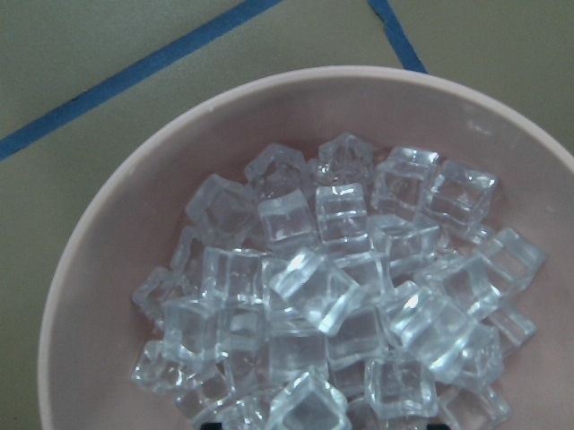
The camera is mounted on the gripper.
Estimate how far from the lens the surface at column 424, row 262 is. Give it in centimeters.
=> 17.6 cm
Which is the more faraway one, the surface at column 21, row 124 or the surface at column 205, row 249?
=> The surface at column 21, row 124
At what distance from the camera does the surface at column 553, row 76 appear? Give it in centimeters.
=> 22.9 cm
